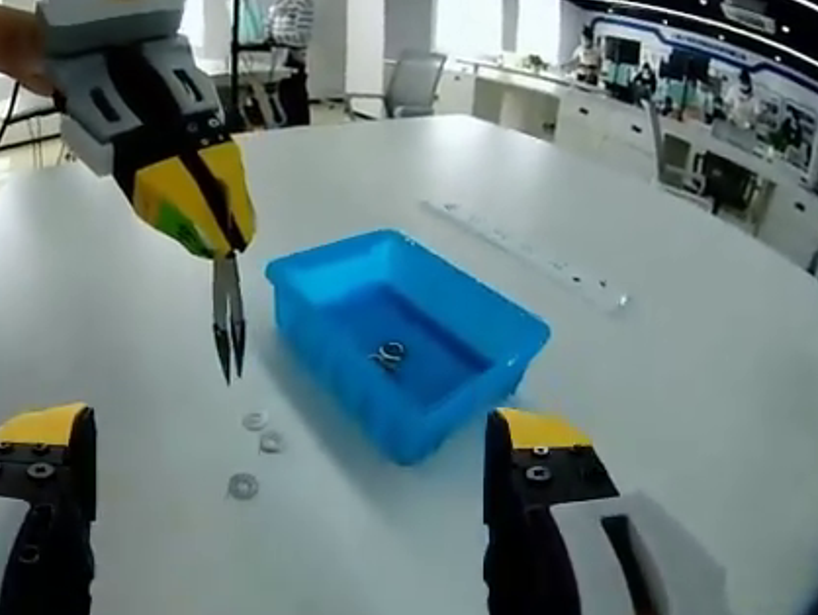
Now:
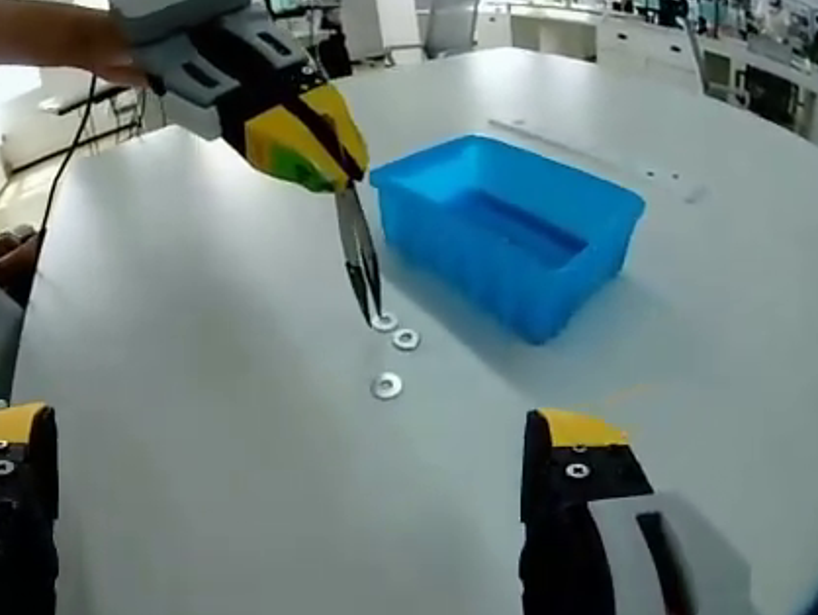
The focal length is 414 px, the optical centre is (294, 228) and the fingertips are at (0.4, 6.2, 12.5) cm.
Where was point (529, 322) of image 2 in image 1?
[399, 443]
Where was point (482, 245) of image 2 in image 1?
[358, 362]
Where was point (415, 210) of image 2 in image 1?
[303, 312]
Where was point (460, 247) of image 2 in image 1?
[339, 357]
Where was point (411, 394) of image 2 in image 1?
[267, 501]
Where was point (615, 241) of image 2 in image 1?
[509, 372]
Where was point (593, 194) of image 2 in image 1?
[497, 317]
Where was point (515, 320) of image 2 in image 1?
[386, 439]
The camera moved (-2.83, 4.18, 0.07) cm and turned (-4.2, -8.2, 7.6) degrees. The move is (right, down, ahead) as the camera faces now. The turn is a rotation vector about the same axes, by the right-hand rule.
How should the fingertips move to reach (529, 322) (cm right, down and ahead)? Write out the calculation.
Match in image 1: (399, 443)
Lens distortion: too large to triangulate
Depth by eye ≈ 19.1 cm
Right of the camera ≈ 12.5 cm
Down from the camera ≈ 5.0 cm
From the fingertips = (right, down, depth) − fingertips = (12.5, 5.0, 19.1) − (0.4, 6.2, 12.5) = (12.1, -1.2, 6.6) cm
Between the fingers? no
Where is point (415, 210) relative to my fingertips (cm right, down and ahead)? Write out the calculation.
Match in image 1: (303, 312)
Lens distortion: small
Without the rotation = (303, 312) rotated by (4.2, 8.2, -7.6) degrees = (371, 276)
Shift in y = 276 − 210 = 66 px
Pixels from centre = 276 − 228 = 48 px
Depth = (focal length × move down − pixels from centre × move ahead) / shift = (414 × 4.18 − 48 × 0.07) / 66 = (1730.52 − 3.36) / 66 = 1727.16 / 66 = 26.2 cm
Right of the camera ≈ 7.9 cm
Down from the camera ≈ -1.2 cm
From the fingertips = (right, down, depth) − fingertips = (7.9, -1.2, 26.2) − (0.4, 6.2, 12.5) = (7.5, -7.4, 13.7) cm
Between the fingers? no
